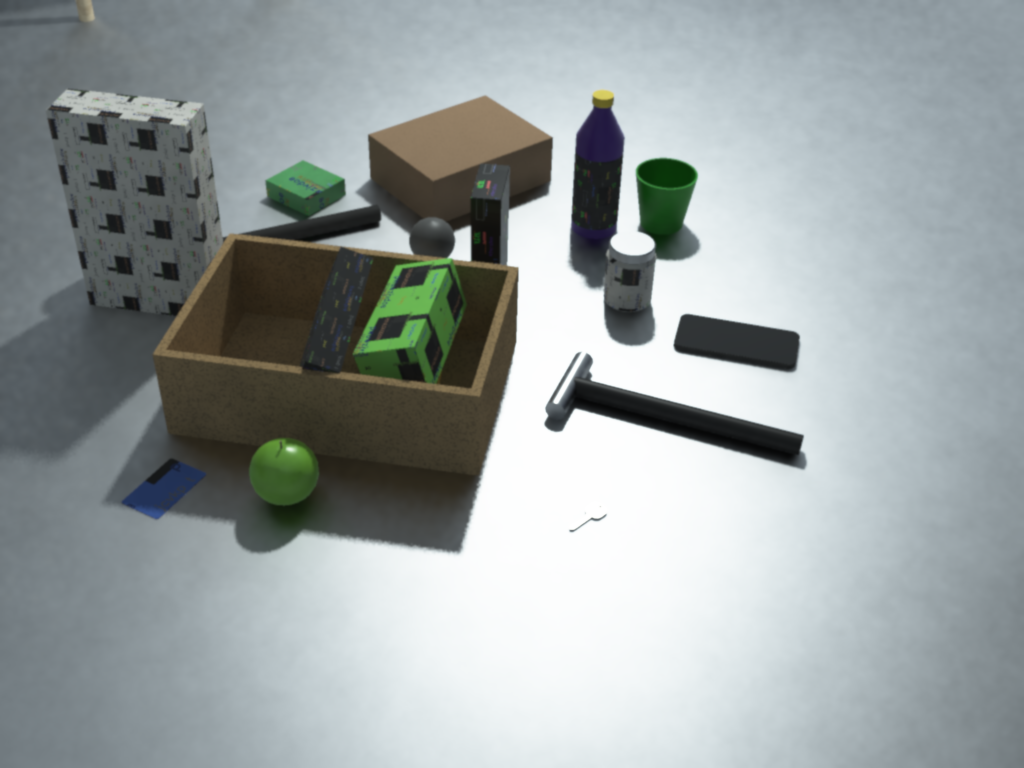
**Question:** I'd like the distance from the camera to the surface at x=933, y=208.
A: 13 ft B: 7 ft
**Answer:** B

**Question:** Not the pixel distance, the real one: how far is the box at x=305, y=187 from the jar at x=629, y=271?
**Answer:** 2 ft.

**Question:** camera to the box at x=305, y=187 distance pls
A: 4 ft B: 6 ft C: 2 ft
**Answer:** B

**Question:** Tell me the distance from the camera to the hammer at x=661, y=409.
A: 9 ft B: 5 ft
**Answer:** B

